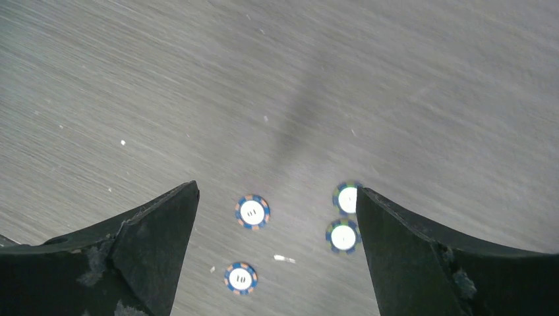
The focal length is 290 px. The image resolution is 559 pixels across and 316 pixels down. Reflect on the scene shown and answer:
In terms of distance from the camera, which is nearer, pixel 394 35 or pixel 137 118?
pixel 394 35

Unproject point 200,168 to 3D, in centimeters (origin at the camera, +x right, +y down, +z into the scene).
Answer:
(-9.3, 1.1, 33.1)

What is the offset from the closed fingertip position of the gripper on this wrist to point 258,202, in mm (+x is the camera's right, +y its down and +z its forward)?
(-23, 33, 179)

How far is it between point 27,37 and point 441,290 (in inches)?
18.04

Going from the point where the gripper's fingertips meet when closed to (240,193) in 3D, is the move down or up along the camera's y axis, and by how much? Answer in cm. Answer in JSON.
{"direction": "down", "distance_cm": 2.3}

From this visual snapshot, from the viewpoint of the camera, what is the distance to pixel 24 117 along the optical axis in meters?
0.34

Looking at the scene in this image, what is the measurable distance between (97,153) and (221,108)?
0.539ft

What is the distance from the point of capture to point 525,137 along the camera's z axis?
0.952 ft

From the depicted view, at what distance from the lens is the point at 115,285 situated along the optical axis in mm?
77

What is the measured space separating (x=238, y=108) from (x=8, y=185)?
1.041 ft

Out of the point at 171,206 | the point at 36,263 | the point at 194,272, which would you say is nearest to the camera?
the point at 36,263

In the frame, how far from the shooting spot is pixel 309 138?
0.31 meters

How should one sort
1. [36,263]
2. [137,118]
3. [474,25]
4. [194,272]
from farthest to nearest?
[194,272], [137,118], [474,25], [36,263]

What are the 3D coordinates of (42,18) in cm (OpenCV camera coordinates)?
(-27.4, -16.2, 32.4)

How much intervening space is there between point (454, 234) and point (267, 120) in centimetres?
24.7

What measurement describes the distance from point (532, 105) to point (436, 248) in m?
0.31

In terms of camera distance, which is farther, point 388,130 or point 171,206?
point 388,130

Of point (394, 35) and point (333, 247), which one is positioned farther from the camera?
point (333, 247)

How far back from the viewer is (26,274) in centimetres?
5.1

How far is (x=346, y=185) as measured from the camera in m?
0.32

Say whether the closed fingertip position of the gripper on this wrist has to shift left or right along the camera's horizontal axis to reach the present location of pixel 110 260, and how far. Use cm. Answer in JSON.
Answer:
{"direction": "left", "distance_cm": 4.2}

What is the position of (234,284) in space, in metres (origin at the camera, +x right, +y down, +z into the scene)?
(-0.057, 0.154, 0.346)

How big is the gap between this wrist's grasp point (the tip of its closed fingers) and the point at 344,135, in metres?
0.18

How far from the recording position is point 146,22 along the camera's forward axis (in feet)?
1.02

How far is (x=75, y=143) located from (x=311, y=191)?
0.29 m

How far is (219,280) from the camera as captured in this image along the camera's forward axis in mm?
349

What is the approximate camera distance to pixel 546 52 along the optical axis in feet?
0.91
